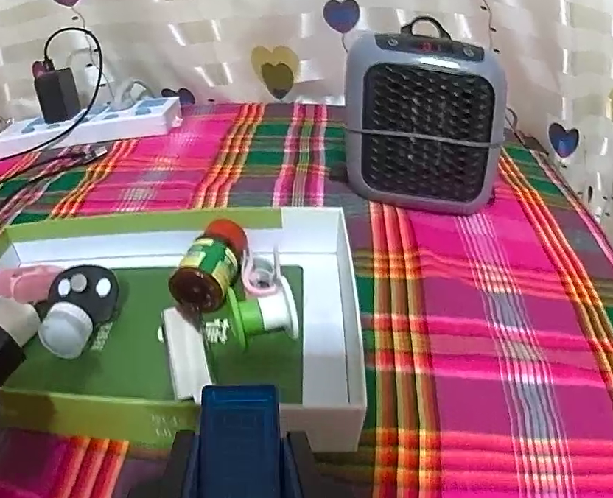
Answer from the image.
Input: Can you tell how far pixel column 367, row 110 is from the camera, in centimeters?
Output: It's about 31 cm away.
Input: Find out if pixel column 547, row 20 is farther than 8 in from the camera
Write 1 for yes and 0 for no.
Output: 1
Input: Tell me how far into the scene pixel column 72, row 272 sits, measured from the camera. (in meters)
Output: 0.24 m.
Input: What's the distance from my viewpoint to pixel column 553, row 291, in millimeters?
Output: 278 mm, roughly.
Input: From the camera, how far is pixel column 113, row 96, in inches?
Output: 23 in.
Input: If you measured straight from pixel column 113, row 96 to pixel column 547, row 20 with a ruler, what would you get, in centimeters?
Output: Looks like 57 cm.
